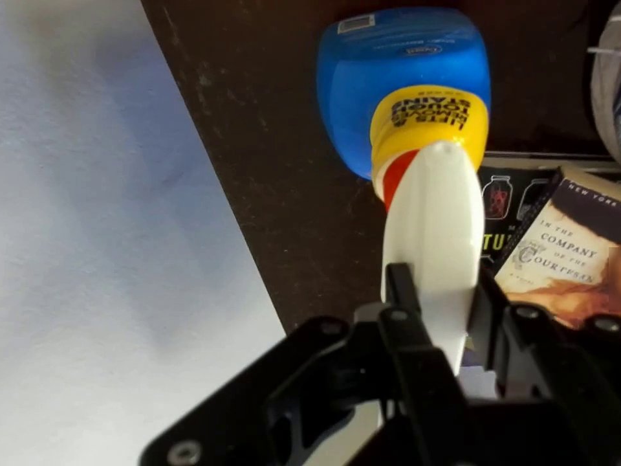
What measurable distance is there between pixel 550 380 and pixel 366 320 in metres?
0.053

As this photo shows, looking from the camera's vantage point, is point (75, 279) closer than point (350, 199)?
No

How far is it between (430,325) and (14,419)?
53.2 centimetres

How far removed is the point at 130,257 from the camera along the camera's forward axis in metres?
0.712

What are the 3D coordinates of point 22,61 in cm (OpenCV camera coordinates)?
(-32.6, -19.5, 57.6)

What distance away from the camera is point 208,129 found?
1.447 feet

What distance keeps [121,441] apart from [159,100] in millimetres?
521

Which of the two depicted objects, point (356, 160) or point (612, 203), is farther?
point (612, 203)

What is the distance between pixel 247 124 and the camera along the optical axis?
429 millimetres

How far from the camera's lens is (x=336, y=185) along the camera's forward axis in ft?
1.464

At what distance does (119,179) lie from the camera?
2.308 ft

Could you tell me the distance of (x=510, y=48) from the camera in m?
0.346

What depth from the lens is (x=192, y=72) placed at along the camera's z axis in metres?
0.413

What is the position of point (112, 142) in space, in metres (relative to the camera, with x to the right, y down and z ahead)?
(-0.277, -0.128, 0.700)

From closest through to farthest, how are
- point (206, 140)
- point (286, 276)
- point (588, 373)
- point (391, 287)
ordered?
1. point (588, 373)
2. point (391, 287)
3. point (206, 140)
4. point (286, 276)

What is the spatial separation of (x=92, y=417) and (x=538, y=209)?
1.898 feet

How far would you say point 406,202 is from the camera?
0.157m

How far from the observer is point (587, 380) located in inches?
3.46

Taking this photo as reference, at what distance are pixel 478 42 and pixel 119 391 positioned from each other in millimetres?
628

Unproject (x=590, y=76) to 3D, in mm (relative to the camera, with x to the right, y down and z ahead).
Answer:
(213, -119, 343)

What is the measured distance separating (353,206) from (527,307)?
1.097 ft

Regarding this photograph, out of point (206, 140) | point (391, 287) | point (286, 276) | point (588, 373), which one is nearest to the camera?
point (588, 373)

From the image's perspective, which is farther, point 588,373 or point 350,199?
point 350,199
